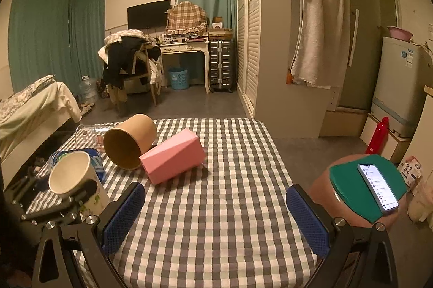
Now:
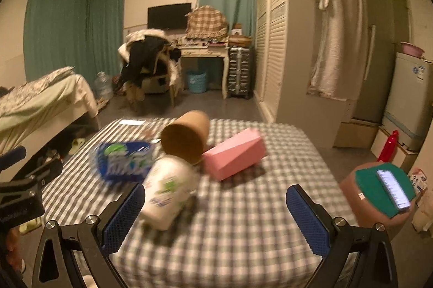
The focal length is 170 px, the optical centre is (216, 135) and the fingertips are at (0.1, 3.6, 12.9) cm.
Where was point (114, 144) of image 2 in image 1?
[67, 152]
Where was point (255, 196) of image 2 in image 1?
[186, 202]
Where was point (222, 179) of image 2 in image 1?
[157, 183]
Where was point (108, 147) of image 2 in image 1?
[61, 155]
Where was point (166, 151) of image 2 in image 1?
[109, 156]
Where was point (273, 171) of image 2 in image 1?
[216, 173]
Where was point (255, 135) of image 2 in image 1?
[191, 135]
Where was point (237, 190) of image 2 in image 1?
[170, 195]
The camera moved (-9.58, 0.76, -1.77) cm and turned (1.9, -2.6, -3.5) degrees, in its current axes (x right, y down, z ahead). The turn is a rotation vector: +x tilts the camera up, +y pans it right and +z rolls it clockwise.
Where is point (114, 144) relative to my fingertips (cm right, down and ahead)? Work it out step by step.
Same point in image 1: (67, 152)
Lens distortion: too large to triangulate
Depth by eye: about 24.3 cm
Right of the camera: about -16.7 cm
Down from the camera: about 1.5 cm
Offset = (right, down, depth) - fingertips = (-16.7, 1.5, 24.3) - (0.1, 3.6, 12.9) = (-16.8, -2.1, 11.4) cm
If I closed now, would that point be between the fingertips? no
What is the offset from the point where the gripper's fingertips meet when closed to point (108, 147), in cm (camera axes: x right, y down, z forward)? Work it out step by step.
Same point in image 1: (61, 155)
Lens distortion: too large to triangulate
Depth by eye: about 23.4 cm
Right of the camera: about -17.5 cm
Down from the camera: about 1.9 cm
Offset = (right, down, depth) - fingertips = (-17.5, 1.9, 23.4) - (0.1, 3.6, 12.9) = (-17.6, -1.7, 10.5) cm
If I closed now, would that point be between the fingertips? no
